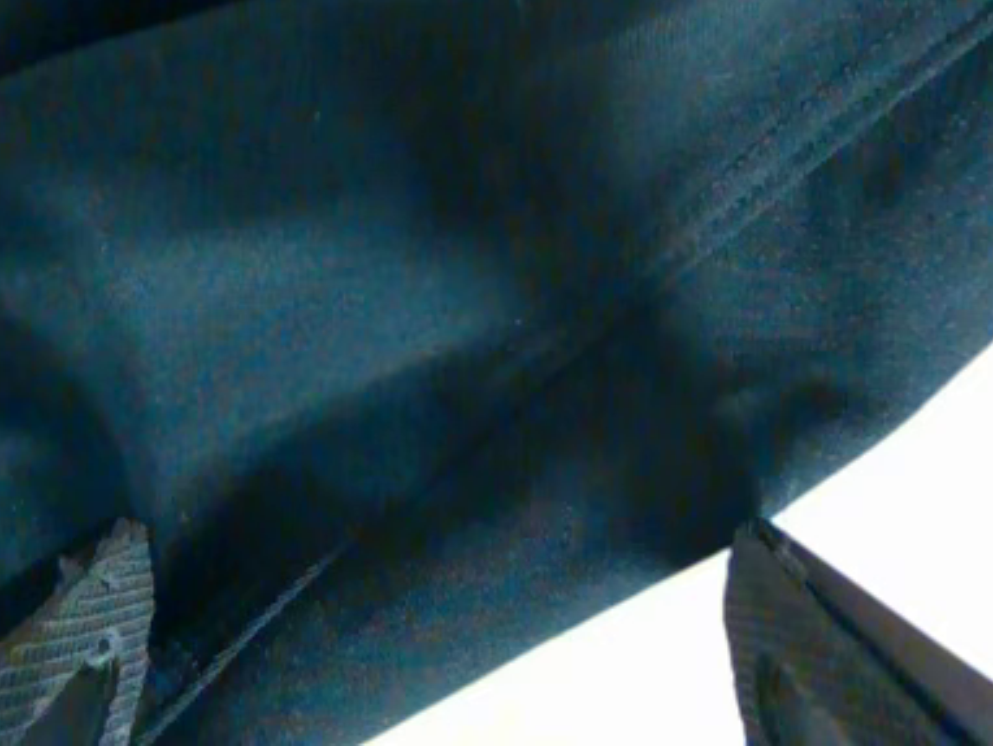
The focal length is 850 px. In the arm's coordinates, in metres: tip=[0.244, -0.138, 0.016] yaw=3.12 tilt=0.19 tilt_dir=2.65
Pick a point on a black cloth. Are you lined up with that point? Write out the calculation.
Black cloth: at (502, 159)
Where the gripper would land: (418, 488)
Offset right in the picture ~ 0.010 m
Offset up in the picture ~ 0.042 m
Picture right, in the arm's axes = (cos(yaw), sin(yaw)) = (cos(3.12), sin(3.12)) = (-1.000, 0.022)
Picture up, in the arm's axes = (-sin(yaw), cos(yaw)) = (-0.022, -1.000)
Move = offset right * picture right + offset up * picture up = 0.010 * (-1.000, 0.022) + 0.042 * (-0.022, -1.000) = (-0.011, -0.042) m
New position = tip + move = (0.244, -0.138) + (-0.011, -0.042) = (0.233, -0.180) m
Length of the move = sqrt((-0.011)**2 + (-0.042)**2) = 0.043 m
Lined up (within 0.02 m)? 0.043 >= 0.02, so no
